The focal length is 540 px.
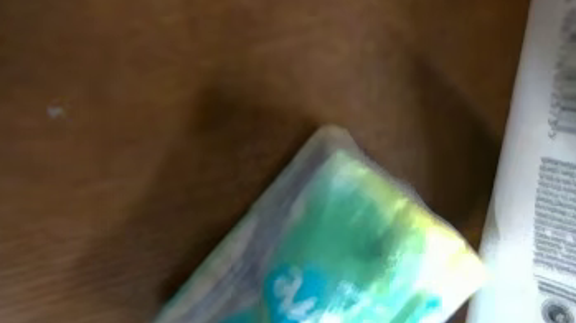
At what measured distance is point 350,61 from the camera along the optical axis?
0.455ft

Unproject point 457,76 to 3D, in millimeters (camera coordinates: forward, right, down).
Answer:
(141, 45, -23)

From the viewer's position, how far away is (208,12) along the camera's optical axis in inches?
5.30

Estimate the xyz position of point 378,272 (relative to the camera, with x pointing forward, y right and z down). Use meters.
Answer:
(0.115, 0.020, 0.024)

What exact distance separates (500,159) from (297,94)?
0.06 meters

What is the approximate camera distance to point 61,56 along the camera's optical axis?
0.442 feet

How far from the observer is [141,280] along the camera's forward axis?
146mm

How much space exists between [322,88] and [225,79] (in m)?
0.02

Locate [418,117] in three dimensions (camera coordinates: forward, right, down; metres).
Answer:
(0.142, 0.035, -0.012)

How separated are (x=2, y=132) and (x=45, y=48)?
0.076ft

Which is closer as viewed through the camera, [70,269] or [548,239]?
[548,239]

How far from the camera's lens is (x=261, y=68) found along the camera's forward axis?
0.14m

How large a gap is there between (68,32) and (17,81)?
1.7 cm

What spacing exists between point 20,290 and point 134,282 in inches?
1.14

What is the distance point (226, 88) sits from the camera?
5.44 inches

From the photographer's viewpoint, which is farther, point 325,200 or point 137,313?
point 137,313

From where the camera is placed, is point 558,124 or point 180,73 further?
point 180,73

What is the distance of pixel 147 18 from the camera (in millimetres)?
134

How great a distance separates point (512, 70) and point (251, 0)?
2.78 inches

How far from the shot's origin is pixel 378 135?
0.14m

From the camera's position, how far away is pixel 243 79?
0.14 meters
